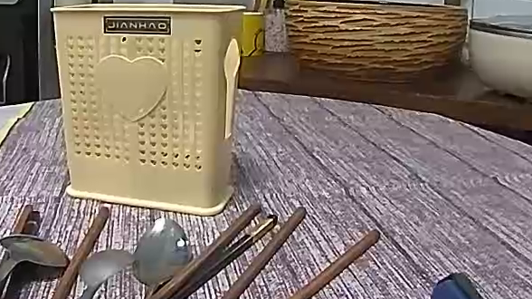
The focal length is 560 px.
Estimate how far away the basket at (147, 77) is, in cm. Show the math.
True span ~ 13.6 cm
Edge pixels: (62, 105), (233, 110)
Span in the image = sqrt((233 - 62)**2 + (110 - 105)**2) = 171 px
Distance from the camera = focal length * true span / span in the image = 560 * 13.6 / 171 = 44.5 cm
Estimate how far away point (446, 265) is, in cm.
33.6
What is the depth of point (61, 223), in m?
0.401
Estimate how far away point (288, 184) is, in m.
0.490
